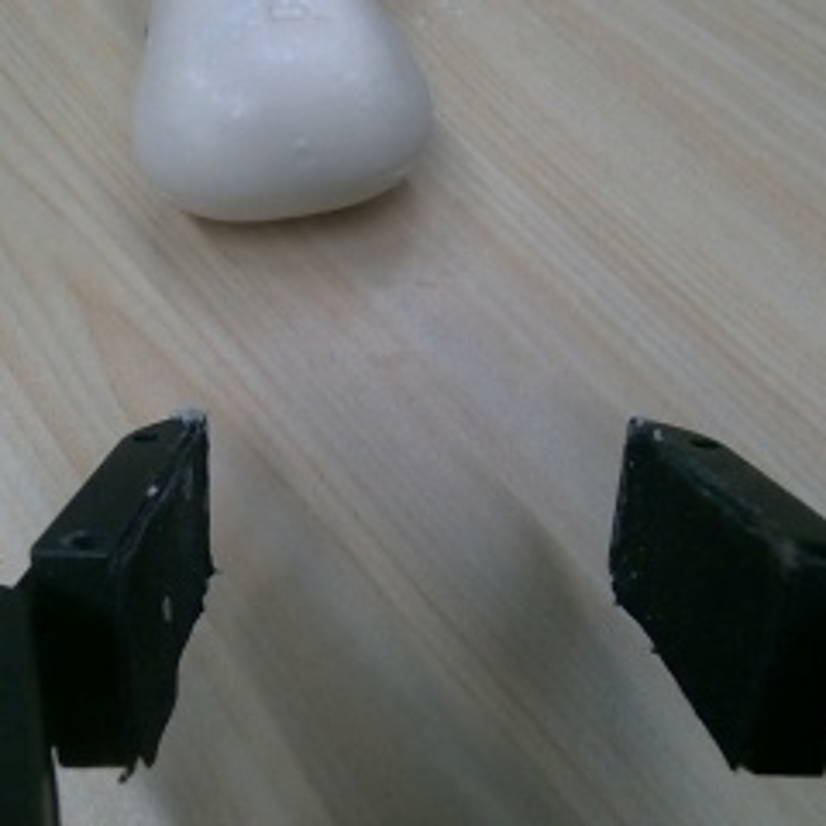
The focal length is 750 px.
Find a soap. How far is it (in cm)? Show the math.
Pixel: (280, 108)
Opposite edges: (132, 111), (431, 111)
Size in the image = 431 - 132 = 299 px
Real size ≈ 5.0 cm
Depth = focal length * real size / size in the image = 750 * 5.0 / 299 = 12.5 cm
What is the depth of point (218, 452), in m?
0.129
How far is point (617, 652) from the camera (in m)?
0.120
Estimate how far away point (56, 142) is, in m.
0.149
